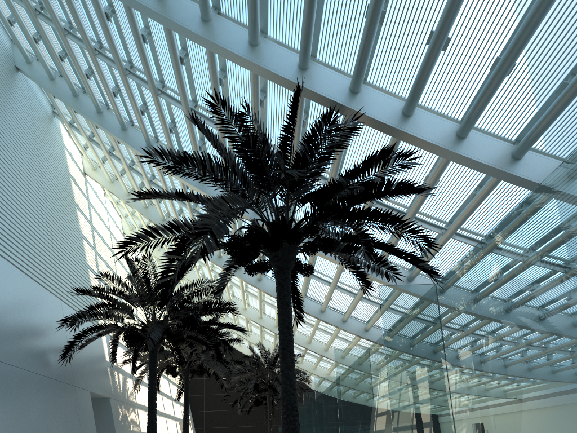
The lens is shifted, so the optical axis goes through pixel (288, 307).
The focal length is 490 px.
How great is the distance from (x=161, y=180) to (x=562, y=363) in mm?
15734

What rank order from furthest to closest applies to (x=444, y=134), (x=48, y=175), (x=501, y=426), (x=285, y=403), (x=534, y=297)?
(x=48, y=175) → (x=444, y=134) → (x=285, y=403) → (x=501, y=426) → (x=534, y=297)

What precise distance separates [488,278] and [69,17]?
42.1ft

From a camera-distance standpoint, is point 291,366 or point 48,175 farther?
point 48,175

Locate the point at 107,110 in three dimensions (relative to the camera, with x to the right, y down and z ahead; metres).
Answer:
(-5.49, -5.99, 14.90)

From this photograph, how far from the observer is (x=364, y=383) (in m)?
6.88

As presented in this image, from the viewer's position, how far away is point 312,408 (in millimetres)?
12347

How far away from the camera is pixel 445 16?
628cm

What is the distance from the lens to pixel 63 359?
12.5 metres

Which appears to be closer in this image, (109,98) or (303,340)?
(109,98)

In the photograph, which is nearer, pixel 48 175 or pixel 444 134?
pixel 444 134

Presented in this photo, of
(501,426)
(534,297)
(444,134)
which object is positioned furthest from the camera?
(444,134)

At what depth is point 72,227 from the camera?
17.2 meters

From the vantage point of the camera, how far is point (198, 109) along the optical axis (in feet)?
39.0

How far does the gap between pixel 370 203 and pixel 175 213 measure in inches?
394

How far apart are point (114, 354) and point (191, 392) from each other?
87.3 ft

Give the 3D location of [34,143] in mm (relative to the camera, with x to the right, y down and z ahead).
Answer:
(-7852, -5085, 15195)

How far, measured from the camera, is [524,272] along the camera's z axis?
285 cm

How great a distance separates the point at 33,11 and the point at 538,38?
98.2 ft

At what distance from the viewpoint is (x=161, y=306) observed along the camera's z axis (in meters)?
8.66

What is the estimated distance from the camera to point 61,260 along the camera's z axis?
1495 cm

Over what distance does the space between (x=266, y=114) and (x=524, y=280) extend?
350 inches

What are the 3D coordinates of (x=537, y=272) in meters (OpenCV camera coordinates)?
(1.38, -0.20, 2.73)
